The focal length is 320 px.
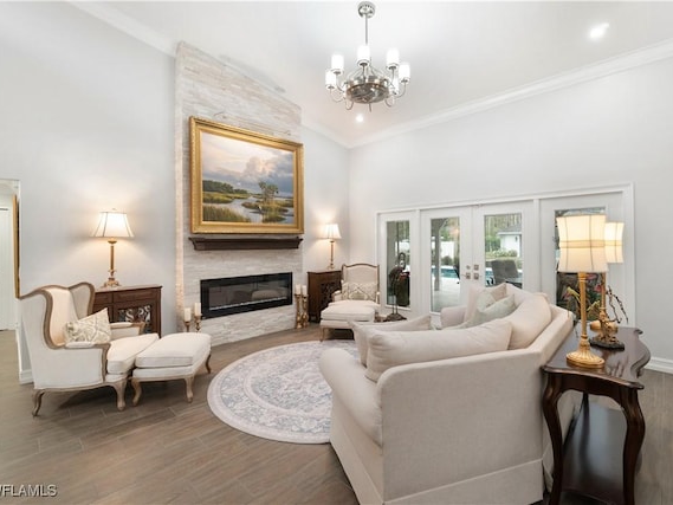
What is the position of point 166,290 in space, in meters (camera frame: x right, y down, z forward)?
(-2.36, 0.53, 4.59)

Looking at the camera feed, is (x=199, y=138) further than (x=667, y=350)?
Yes

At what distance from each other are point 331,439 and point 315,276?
3749 mm

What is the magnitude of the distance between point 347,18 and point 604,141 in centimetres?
332

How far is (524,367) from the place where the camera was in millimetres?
1595

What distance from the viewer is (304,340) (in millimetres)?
4890

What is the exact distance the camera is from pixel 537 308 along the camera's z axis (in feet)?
6.94

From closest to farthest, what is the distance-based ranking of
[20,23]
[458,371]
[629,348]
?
[458,371] < [629,348] < [20,23]

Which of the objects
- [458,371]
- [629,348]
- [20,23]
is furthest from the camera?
[20,23]

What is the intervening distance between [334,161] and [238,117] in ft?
7.13

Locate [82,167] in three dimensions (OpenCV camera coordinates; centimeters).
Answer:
(-300, -101, 395)

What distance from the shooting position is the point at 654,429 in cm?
231

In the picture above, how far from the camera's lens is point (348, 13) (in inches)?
133

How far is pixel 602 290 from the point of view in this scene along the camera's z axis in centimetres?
221

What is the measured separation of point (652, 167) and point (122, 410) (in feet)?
19.3

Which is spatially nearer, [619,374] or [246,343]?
[619,374]

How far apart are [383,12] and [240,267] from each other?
385 cm

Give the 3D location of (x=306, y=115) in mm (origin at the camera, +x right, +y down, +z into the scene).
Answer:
(-541, -2593, 6059)

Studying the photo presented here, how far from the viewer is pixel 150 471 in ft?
6.95

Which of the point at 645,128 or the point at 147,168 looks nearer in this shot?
the point at 645,128

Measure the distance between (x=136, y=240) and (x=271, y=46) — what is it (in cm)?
310

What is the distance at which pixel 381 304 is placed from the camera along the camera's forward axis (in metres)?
6.33

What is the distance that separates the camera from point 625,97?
3487mm
